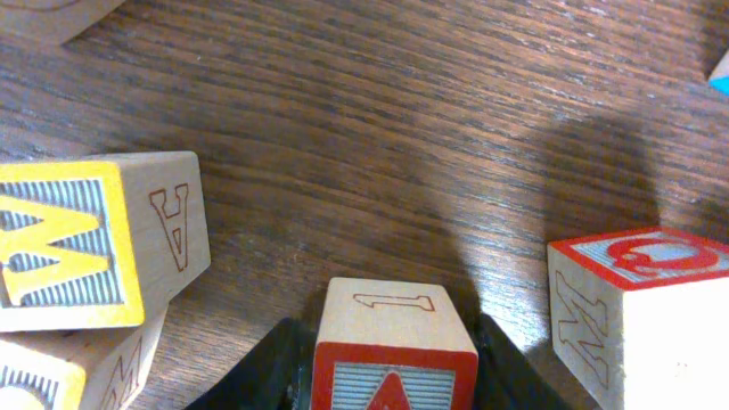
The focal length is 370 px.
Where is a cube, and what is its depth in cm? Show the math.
Position in the image: (395, 354)
Endpoints: (317, 343), (472, 343)
Apparent size = 472 - 317 = 155 px
Physical size ≈ 3.0 cm
Distance = focal length × physical size / apparent size = 370 × 3.0 / 155 = 7.2 cm
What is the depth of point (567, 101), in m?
0.09
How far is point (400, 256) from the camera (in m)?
0.10
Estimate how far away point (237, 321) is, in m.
0.10
